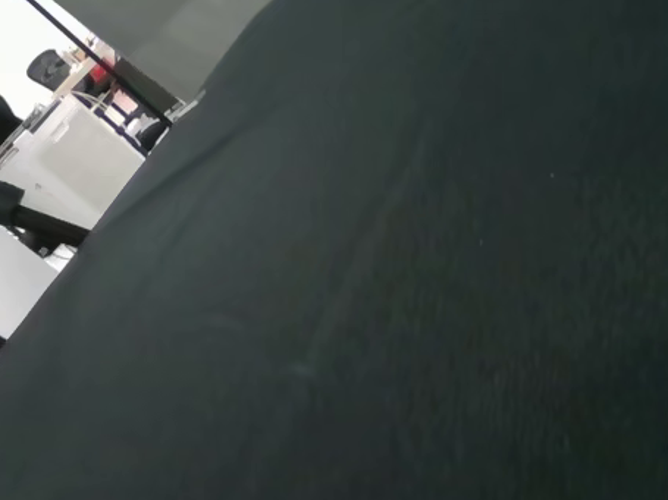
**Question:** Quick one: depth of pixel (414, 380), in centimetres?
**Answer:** About 22.4 centimetres.

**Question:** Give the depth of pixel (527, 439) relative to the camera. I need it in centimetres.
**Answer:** 18.0 centimetres.

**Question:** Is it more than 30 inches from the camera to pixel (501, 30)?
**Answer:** no

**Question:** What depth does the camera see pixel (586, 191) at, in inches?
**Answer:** I'd say 8.9 inches.

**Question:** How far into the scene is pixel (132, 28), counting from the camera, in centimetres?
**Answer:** Pixel (132, 28) sits about 174.7 centimetres away.

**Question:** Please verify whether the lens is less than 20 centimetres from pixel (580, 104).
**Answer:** no

